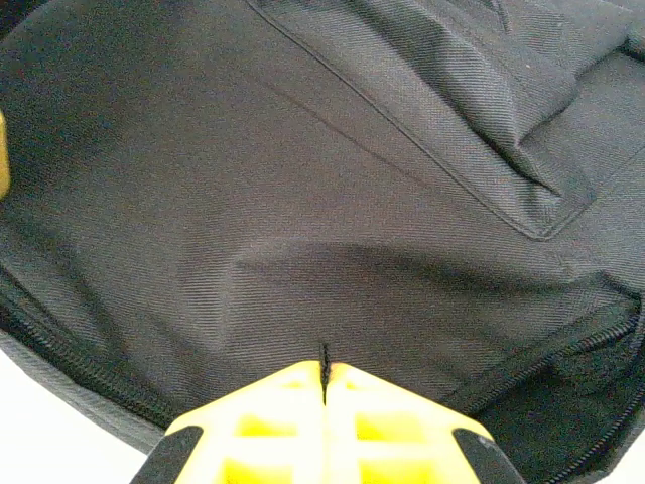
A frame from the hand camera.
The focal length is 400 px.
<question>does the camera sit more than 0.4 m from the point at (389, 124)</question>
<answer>nope</answer>
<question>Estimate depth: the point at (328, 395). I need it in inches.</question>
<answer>approximately 2.9 in</answer>
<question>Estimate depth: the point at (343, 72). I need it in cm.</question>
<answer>approximately 19.1 cm</answer>
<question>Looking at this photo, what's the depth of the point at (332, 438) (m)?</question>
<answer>approximately 0.062 m</answer>
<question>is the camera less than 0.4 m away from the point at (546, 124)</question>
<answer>yep</answer>
